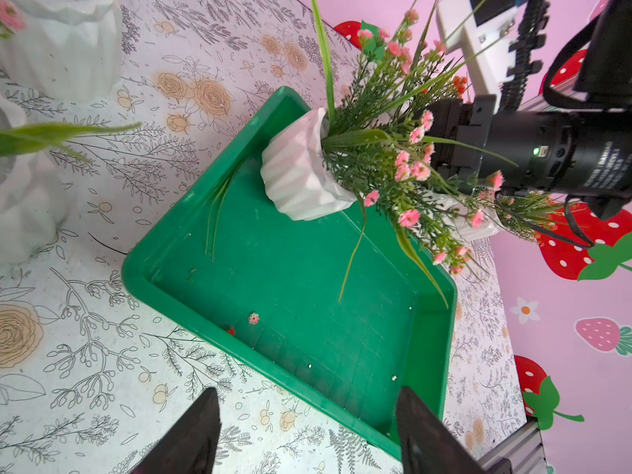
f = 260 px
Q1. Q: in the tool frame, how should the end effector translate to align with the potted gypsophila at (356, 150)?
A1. 3.4 cm right; 5.8 cm up

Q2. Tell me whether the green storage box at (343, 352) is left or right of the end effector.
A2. Right

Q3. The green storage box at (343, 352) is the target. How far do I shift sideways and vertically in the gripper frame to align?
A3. 3.8 cm right; 16.7 cm down

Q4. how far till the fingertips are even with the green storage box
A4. 17.1 cm

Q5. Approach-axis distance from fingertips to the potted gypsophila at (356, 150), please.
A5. 14.4 cm

